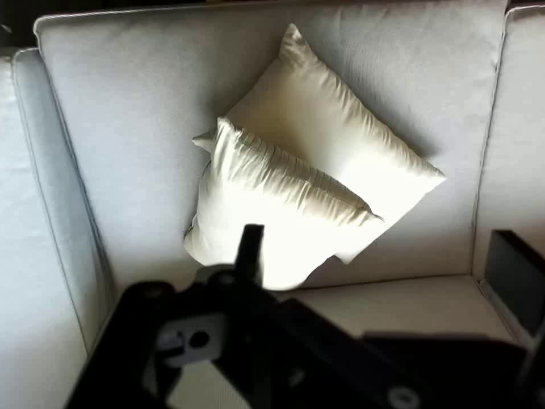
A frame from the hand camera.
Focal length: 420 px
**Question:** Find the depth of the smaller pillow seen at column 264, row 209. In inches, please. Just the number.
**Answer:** 23.8

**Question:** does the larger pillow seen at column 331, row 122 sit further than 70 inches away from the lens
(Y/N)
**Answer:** N.

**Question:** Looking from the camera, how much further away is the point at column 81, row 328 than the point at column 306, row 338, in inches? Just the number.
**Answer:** 29.5

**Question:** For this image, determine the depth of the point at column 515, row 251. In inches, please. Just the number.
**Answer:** 5.4

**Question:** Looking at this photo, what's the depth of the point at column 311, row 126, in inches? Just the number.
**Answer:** 27.5

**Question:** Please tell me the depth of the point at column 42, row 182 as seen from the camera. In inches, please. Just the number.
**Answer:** 29.5

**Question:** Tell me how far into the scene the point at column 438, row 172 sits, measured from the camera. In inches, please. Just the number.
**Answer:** 32.1

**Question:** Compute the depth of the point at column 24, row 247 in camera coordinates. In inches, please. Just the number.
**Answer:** 30.4

